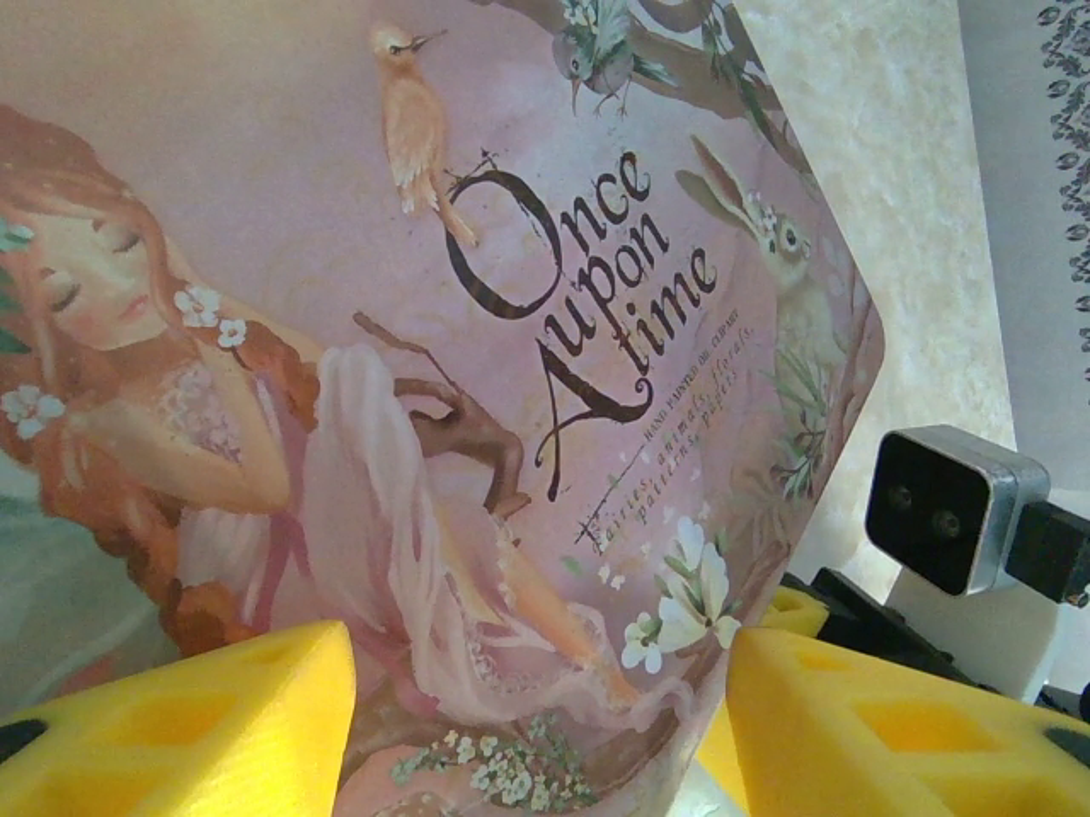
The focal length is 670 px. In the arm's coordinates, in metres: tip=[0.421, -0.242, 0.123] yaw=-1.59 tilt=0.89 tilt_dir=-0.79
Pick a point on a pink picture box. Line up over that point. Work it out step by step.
Pink picture box: pixel (513, 307)
Where the gripper would land: (458, 637)
Error right in the image ≈ 0.010 m
Error up in the image ≈ 0.056 m
Image right, in the arm's axes = (cos(yaw), sin(yaw)) = (cos(-1.59), sin(-1.59)) = (-0.019, -1.000)
Image up, in the arm's axes = (-sin(yaw), cos(yaw)) = (1.000, -0.019)
Move = error right · image right + error up · image up = 0.010 · (-0.019, -1.000) + 0.056 · (1.000, -0.019) = (0.056, -0.011) m
Target = tip + move = (0.421, -0.242) + (0.056, -0.011) = (0.477, -0.253) m
Distance to move = √(0.056² + (-0.011)²) = 0.057 m
Lined up before moving (within 0.02 m)? 0.057 ≥ 0.02, so no
